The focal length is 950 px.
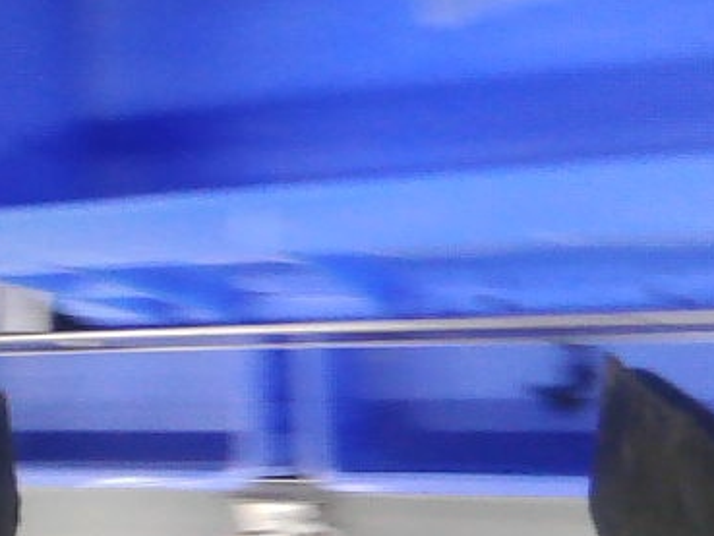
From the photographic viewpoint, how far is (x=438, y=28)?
0.39 meters

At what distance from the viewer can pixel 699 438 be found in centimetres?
9.8

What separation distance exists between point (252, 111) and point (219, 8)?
0.169 ft

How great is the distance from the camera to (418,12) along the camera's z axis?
1.292ft

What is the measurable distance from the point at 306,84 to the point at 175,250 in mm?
195

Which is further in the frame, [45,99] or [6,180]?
[45,99]

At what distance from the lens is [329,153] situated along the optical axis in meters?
0.39

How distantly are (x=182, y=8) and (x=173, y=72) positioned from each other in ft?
0.10

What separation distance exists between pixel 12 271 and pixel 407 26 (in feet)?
0.72

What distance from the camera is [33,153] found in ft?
1.20

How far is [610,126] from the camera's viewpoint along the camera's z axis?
0.37m

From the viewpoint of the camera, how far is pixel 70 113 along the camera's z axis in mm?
396

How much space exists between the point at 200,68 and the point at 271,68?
3.3cm

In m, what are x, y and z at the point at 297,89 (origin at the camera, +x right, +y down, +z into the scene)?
(-0.025, -0.075, 0.399)

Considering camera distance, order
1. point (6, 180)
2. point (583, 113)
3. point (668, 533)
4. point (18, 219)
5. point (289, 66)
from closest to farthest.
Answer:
point (668, 533)
point (18, 219)
point (6, 180)
point (583, 113)
point (289, 66)

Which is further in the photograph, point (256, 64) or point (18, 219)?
point (256, 64)

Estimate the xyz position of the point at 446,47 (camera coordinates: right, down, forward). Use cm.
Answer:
(3.7, -9.0, 38.9)

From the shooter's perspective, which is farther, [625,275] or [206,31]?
[206,31]

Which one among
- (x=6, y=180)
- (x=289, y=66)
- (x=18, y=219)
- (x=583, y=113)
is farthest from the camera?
(x=289, y=66)

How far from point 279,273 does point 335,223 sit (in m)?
0.05

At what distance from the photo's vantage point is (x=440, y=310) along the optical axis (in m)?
0.35

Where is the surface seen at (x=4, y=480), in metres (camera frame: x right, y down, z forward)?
(-0.041, 0.025, 0.111)

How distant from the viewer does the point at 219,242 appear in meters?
0.22
